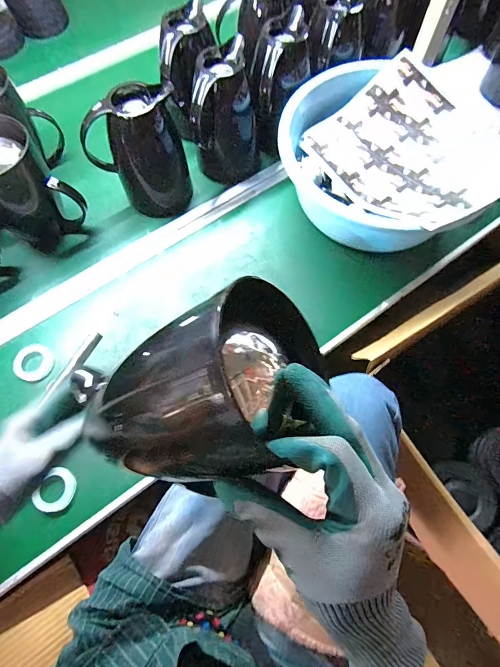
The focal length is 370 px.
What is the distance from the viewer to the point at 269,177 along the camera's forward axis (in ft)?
2.454

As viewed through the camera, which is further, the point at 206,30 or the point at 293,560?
the point at 206,30

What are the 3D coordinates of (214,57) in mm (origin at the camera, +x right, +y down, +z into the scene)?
(-60, -461, 617)

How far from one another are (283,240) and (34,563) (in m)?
0.640

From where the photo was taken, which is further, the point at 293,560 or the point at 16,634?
the point at 16,634

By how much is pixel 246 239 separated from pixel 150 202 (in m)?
0.193

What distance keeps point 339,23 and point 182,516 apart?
2.716 feet

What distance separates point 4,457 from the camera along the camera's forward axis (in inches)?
13.16

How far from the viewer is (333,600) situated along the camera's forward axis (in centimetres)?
21.3

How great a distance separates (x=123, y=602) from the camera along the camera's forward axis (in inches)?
16.34

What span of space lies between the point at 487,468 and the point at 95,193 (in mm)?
926

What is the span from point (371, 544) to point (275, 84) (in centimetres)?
74.5

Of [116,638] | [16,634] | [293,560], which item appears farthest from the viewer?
[16,634]

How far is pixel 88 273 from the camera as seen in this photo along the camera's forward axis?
2.256ft

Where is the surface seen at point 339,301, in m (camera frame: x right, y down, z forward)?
(0.175, -0.063, 0.724)

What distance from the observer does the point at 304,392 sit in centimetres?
24.5

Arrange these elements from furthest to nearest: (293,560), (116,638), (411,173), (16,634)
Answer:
(411,173)
(16,634)
(116,638)
(293,560)

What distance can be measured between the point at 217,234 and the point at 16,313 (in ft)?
1.257

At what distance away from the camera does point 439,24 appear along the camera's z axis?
676 millimetres

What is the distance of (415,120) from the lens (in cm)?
67.3

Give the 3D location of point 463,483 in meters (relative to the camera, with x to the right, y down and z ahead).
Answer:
(0.380, 0.268, 0.659)

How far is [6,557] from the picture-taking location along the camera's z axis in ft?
1.722

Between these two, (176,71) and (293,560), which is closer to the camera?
(293,560)
